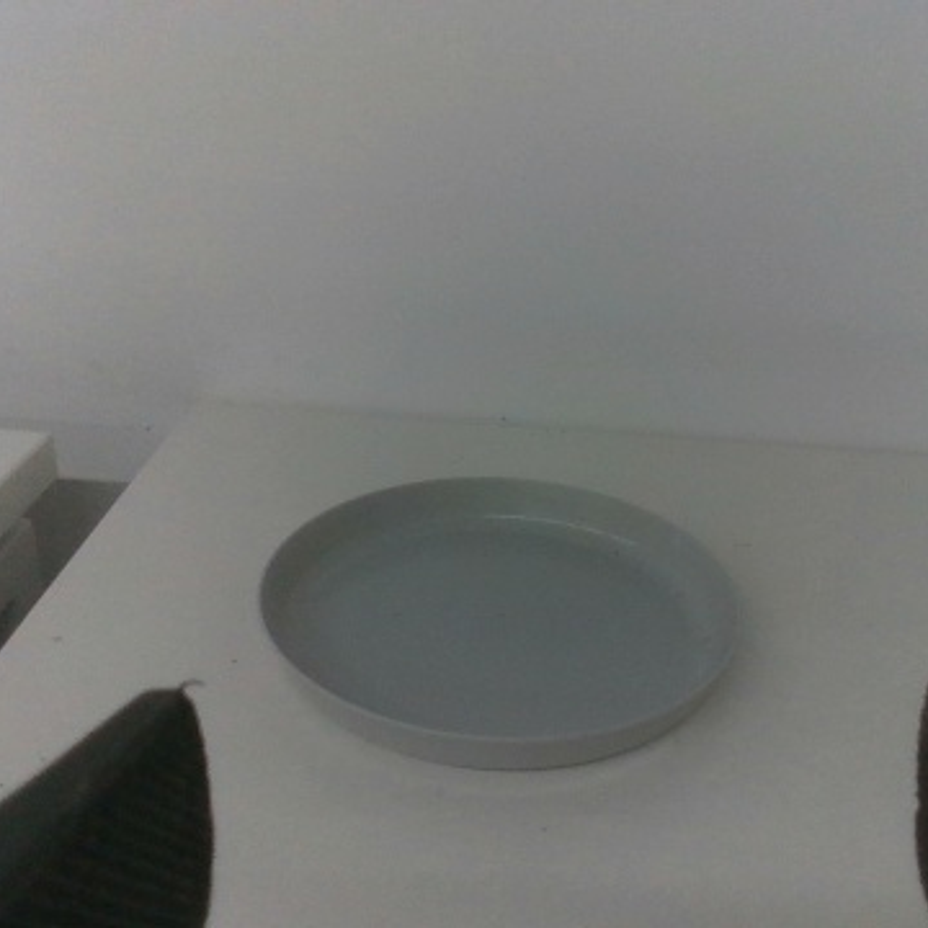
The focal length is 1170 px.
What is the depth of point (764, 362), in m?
0.621
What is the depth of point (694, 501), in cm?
57.1
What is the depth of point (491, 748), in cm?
37.6
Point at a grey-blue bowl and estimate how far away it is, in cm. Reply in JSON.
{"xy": [493, 619], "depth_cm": 46.2}
